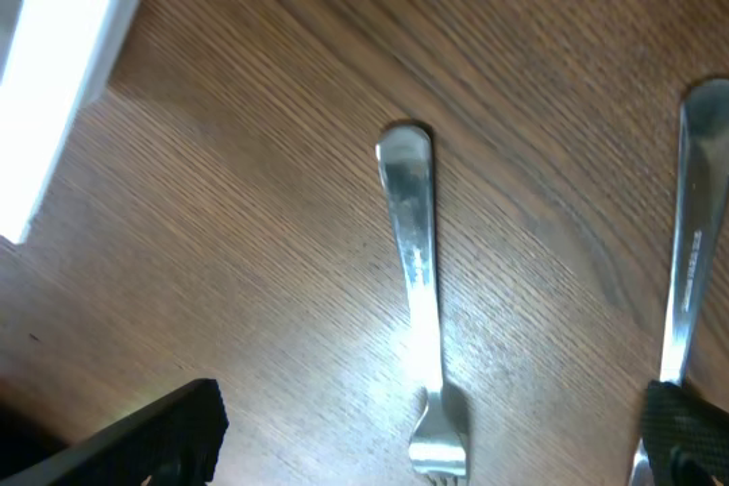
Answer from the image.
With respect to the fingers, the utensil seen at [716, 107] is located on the right.
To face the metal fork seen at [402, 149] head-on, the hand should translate 1 centimeter to the left and 4 centimeters up.
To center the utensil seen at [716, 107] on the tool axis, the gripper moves 9 centimeters right and 5 centimeters up.
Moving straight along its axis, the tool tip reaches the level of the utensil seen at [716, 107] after 7 centimeters.
